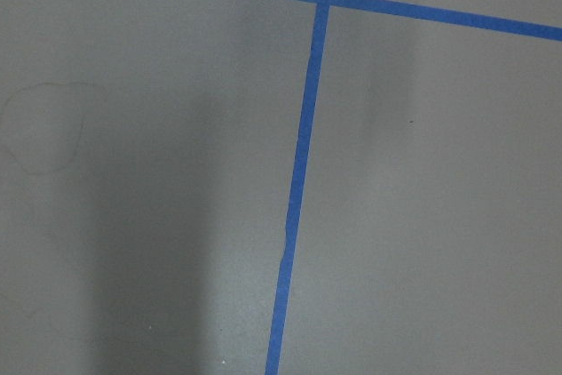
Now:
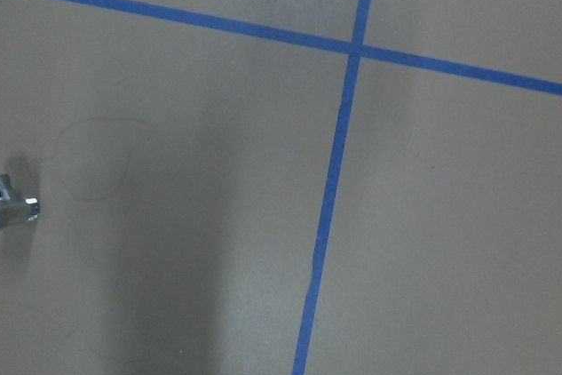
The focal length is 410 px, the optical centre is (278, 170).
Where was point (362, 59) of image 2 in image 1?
[332, 7]
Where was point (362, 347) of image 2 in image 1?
[342, 316]
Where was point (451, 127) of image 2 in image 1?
[429, 79]
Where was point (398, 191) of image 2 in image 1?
[374, 150]
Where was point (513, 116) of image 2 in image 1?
[496, 65]
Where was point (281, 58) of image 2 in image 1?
[242, 9]
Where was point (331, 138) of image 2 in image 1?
[301, 95]
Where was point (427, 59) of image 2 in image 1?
[402, 6]
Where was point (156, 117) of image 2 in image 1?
[109, 80]
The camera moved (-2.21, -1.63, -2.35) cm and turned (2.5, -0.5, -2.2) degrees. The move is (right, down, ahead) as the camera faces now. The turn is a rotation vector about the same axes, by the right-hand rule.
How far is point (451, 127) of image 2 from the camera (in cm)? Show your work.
Match in image 1: (429, 79)
Lens distortion: small
With the camera's turn undone = (429, 79) rotated by (-2.5, 0.5, 2.2) degrees = (435, 103)
Parallax in y = 103 - 127 = -24 px
Pixels from centre = 103 - 170 = -67 px
Depth = (focal length * move down - pixels from centre * move ahead) / parallax = (410 * (-1.63) - (-67) * (-2.35)) / (-24) = (-668.3 - 157.45) / (-24) = -825.75 / (-24) = 34.4 cm
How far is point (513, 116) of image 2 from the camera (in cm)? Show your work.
Match in image 1: (496, 65)
Lens distortion: small
With the camera's turn undone = (496, 65) rotated by (-2.5, 0.5, 2.2) degrees = (502, 92)
Parallax in y = 92 - 116 = -24 px
Pixels from centre = 92 - 170 = -78 px
Depth = (focal length * move down - pixels from centre * move ahead) / parallax = (410 * (-1.63) - (-78) * (-2.35)) / (-24) = (-668.3 - 183.3) / (-24) = -851.6 / (-24) = 35.5 cm
